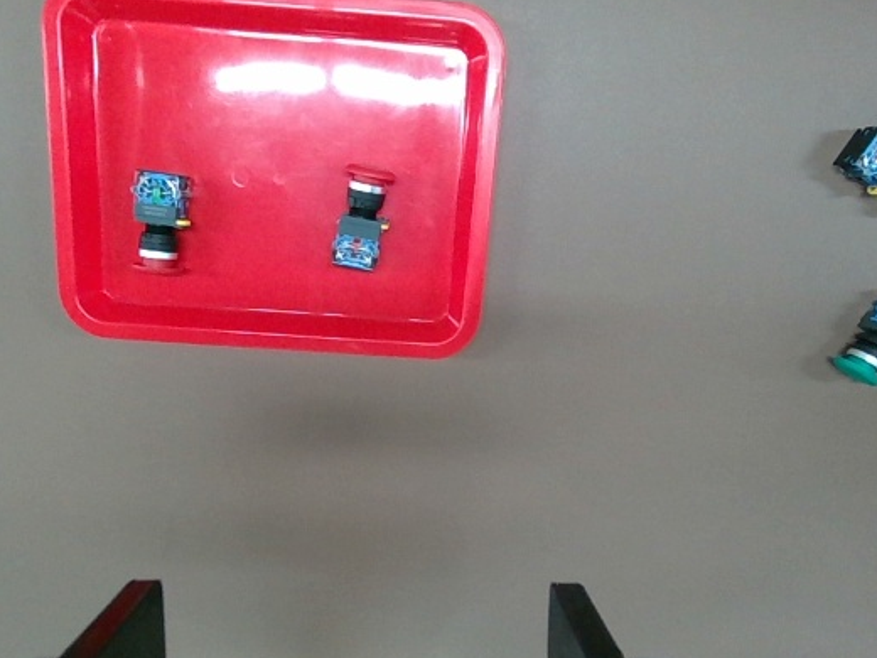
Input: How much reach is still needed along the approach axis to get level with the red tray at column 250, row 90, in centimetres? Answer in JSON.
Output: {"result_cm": 35.5}
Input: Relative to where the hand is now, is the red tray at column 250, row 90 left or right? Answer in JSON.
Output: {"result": "left"}
